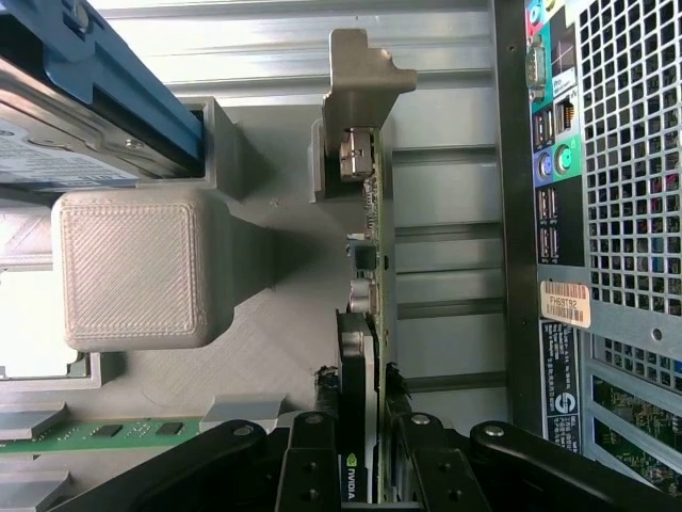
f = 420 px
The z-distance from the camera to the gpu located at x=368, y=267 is 14.5 centimetres.
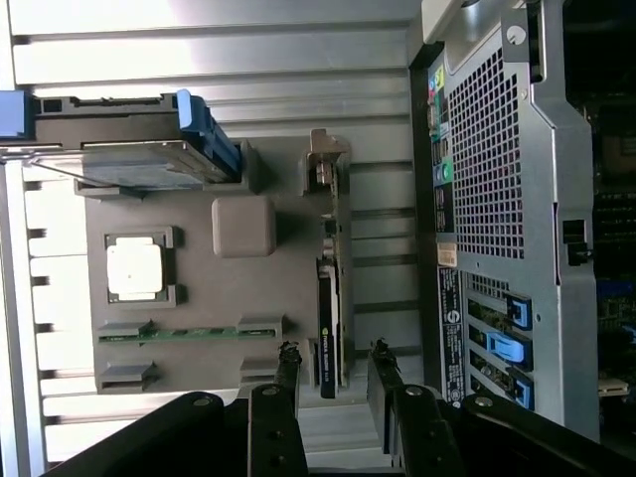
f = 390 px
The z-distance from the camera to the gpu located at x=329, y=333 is 25.4 centimetres.
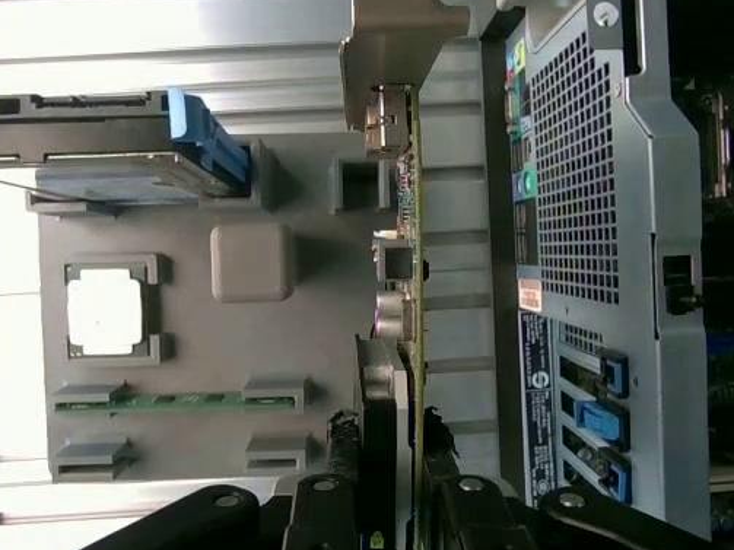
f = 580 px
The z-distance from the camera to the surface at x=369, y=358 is 14.9 centimetres.
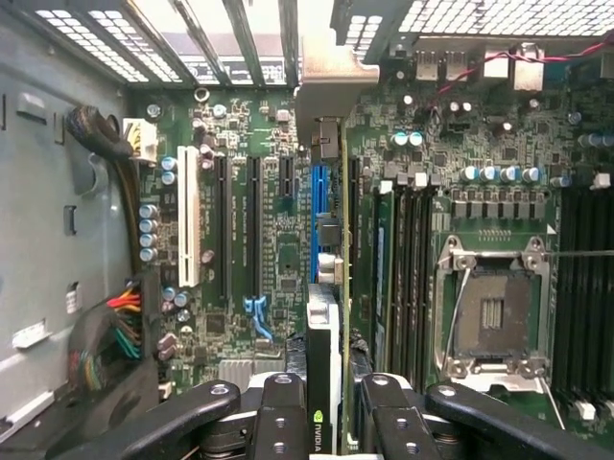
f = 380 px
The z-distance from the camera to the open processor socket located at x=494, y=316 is 24.9 centimetres.
